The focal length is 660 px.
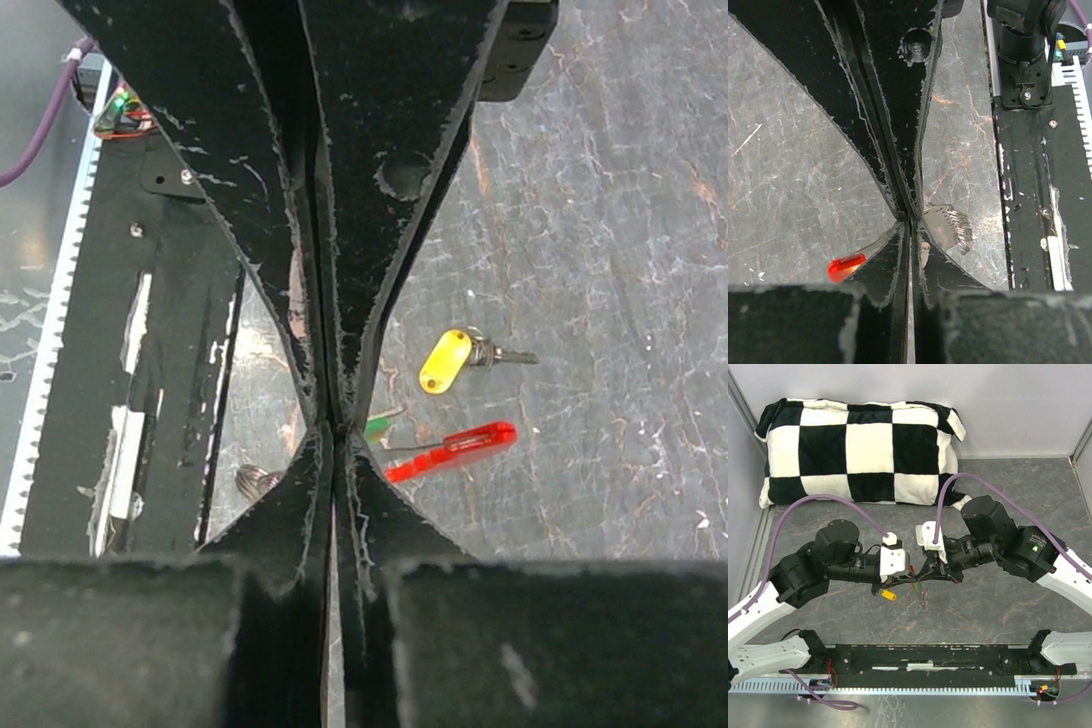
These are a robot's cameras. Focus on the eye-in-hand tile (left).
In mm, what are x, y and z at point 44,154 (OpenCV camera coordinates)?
(-233, -153, 468)

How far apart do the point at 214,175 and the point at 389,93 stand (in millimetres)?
33

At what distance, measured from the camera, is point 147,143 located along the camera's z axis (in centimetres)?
46.8

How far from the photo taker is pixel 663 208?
0.496 m

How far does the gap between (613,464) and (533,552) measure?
8.3cm

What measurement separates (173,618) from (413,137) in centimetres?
7.1

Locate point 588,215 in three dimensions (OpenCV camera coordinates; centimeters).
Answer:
(16.5, -10.9, 49.0)

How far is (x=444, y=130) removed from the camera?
0.085 m

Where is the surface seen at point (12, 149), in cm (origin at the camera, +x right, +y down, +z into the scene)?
(-25.6, -15.7, 46.8)

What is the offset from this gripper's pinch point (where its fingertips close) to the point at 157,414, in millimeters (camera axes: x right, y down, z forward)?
(-133, 17, 286)

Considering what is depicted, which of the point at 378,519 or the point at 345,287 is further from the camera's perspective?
the point at 345,287

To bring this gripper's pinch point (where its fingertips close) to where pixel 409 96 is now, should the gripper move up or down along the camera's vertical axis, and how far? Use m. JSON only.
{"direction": "up", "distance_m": 0.050}

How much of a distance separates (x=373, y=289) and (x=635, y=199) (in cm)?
44.5

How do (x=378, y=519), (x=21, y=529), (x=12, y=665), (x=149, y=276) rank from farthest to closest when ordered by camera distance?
1. (x=149, y=276)
2. (x=21, y=529)
3. (x=378, y=519)
4. (x=12, y=665)

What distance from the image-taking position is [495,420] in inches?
17.81

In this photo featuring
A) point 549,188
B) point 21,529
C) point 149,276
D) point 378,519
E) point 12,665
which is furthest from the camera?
point 549,188

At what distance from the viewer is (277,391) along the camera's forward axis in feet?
1.464

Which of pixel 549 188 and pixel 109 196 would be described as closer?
pixel 109 196

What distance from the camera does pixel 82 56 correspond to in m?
0.484

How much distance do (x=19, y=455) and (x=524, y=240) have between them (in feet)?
1.247

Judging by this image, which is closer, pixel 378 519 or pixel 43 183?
pixel 378 519

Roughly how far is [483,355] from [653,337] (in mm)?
124

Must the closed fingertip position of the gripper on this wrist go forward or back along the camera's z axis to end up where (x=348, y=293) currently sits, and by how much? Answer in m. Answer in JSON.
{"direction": "back", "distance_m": 0.033}

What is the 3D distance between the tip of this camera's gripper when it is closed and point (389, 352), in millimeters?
310

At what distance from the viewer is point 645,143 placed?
19.95 inches

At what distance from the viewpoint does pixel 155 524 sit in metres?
0.421

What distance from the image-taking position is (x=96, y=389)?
435 mm
